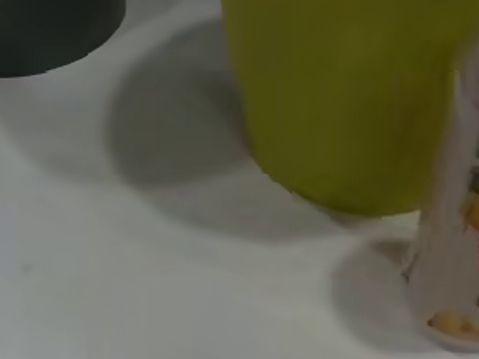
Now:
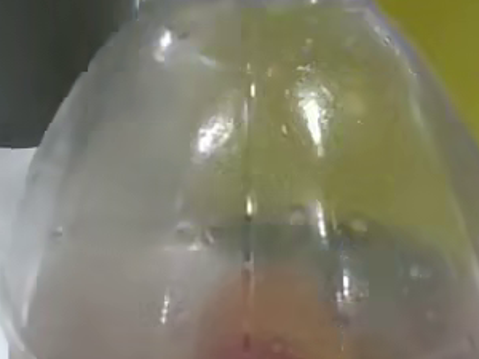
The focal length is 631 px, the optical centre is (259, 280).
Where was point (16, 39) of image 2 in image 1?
out of view
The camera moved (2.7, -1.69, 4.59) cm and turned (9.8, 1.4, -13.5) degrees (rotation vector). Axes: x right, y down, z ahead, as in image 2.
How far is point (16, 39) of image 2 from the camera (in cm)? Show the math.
Same point in image 1: out of view, so can't triangulate
Estimated depth ~ 36.5 cm
